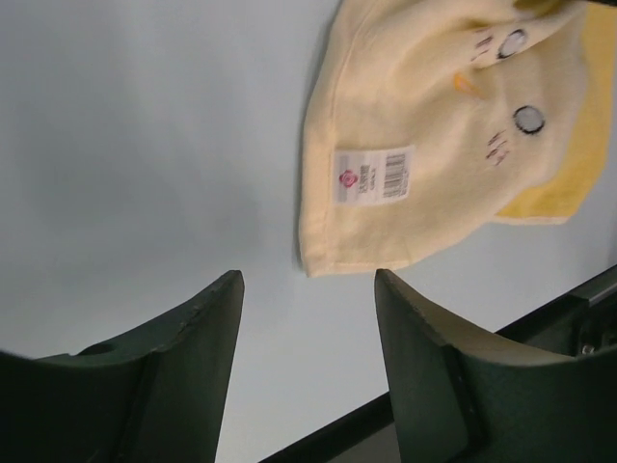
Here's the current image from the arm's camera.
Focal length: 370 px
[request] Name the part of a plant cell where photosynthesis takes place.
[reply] Photosynthesis takes place in the chloroplasts.
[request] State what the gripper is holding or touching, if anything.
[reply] Nothing; its fingers look empty.
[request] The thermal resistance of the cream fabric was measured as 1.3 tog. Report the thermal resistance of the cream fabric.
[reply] The cream fabric's thermal resistance is 1.3 tog.
[request] How far are you from the white label at (374, 175)? Measure from the fingertips. Reply in plain English.
[reply] The fingertips are 3.0 in from the white label at (374, 175).
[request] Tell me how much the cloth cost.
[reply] Can't tell from the photo.
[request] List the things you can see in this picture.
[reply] A cream and yellow cloth with a face design and a barcode label lies on a pale grey surface, with dark gripper fingers in front and a black bar at the lower right.
